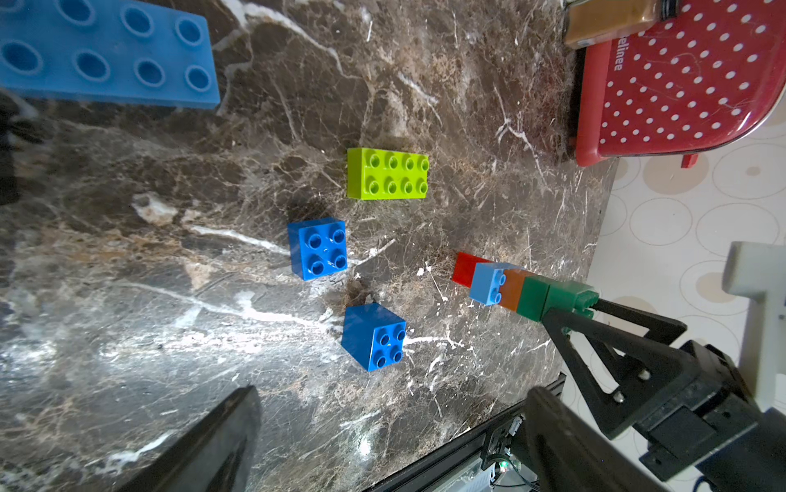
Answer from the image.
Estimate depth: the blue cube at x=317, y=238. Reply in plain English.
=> From the viewpoint of this photo, the blue cube at x=317, y=238 is 168 millimetres away.
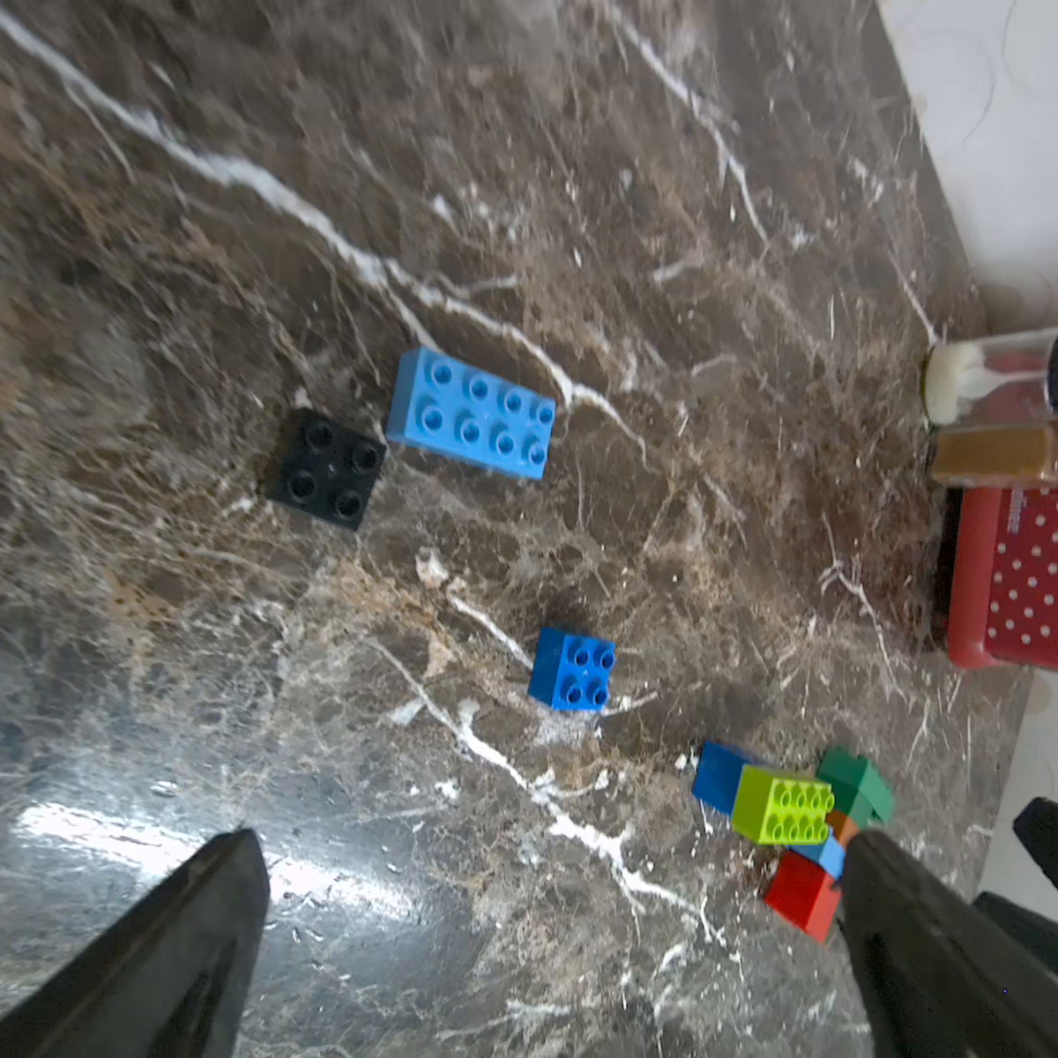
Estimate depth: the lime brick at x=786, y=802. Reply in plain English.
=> From the viewpoint of this photo, the lime brick at x=786, y=802 is 313 millimetres away.
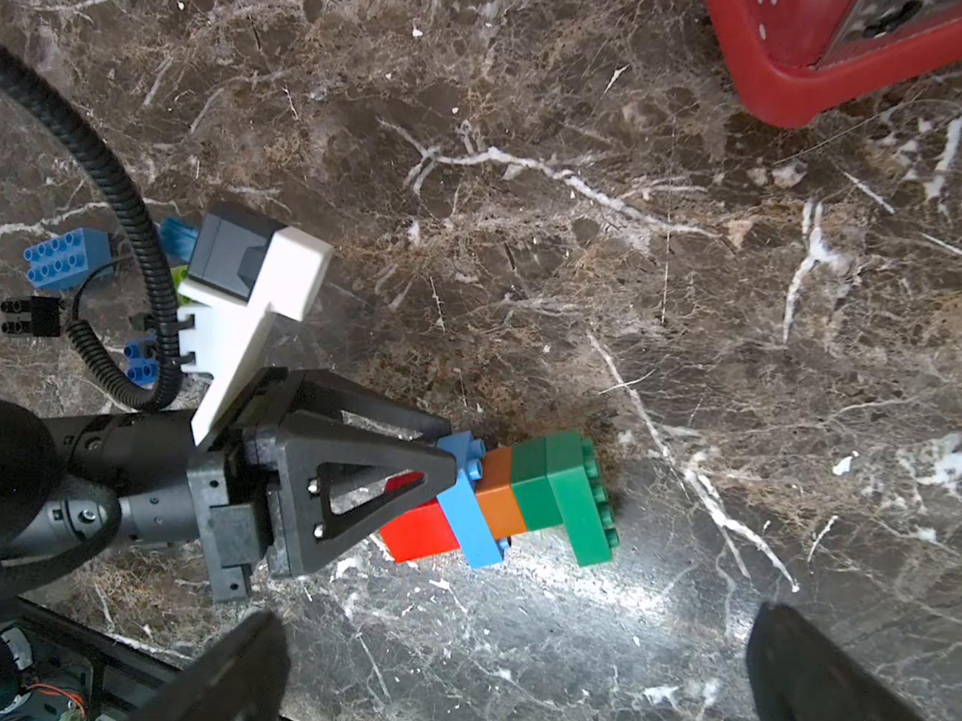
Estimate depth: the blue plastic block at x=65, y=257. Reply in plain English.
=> From the viewpoint of this photo, the blue plastic block at x=65, y=257 is 387 millimetres away.
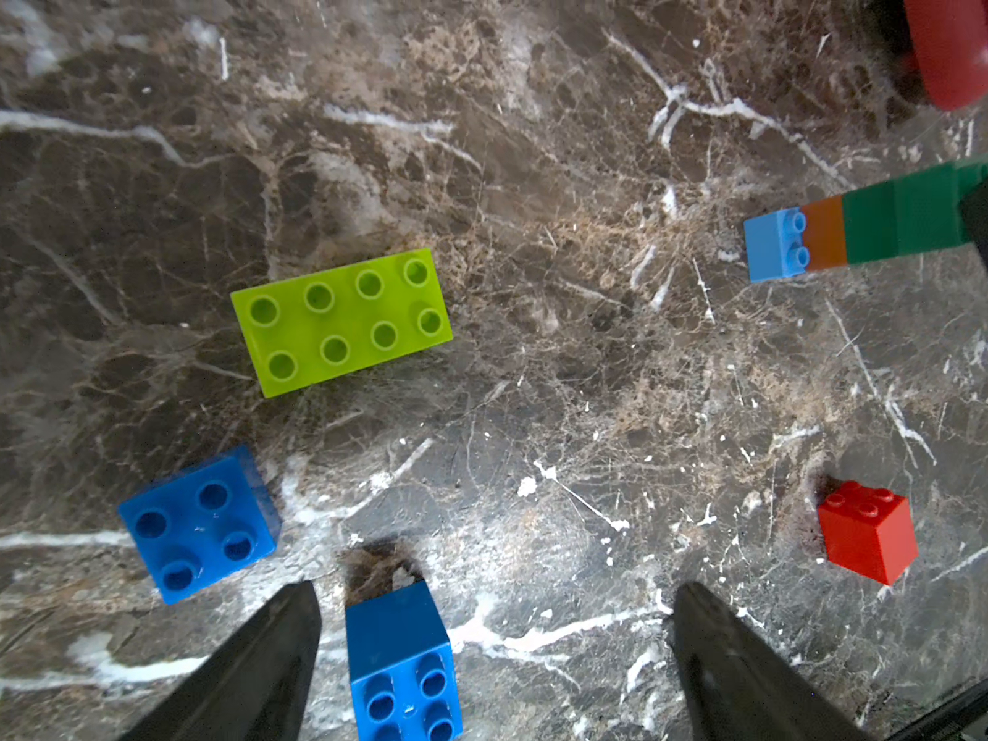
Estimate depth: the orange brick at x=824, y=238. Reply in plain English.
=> From the viewpoint of this photo, the orange brick at x=824, y=238 is 207 millimetres away.
